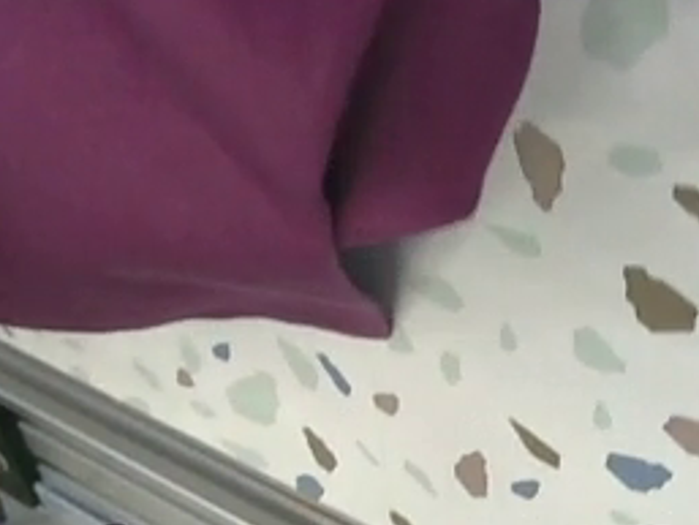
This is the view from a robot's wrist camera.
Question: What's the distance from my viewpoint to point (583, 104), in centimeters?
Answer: 22.5 cm

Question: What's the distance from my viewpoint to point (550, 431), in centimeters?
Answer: 28.6 cm

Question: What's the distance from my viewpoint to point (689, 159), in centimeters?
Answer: 21.5 cm

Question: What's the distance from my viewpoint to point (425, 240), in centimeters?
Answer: 27.5 cm

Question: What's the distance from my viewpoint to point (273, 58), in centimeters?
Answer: 17.1 cm

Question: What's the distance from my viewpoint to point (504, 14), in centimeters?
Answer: 18.9 cm

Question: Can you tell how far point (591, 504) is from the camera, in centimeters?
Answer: 29.2 cm

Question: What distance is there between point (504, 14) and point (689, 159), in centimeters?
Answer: 5.3 cm

